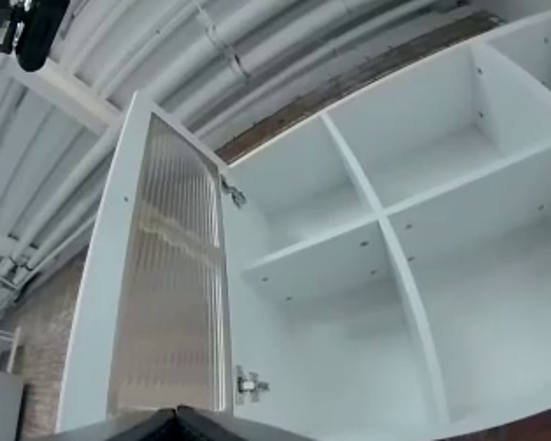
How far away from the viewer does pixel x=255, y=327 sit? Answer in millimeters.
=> 467 mm from the camera.
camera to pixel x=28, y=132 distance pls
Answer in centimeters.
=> Its depth is about 123.9 cm.
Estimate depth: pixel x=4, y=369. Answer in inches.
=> 56.9 in or so.
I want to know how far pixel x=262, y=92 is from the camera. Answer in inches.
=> The depth is 46.7 in.
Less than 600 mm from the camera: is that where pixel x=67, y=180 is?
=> No.
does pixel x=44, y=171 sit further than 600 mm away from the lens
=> Yes.
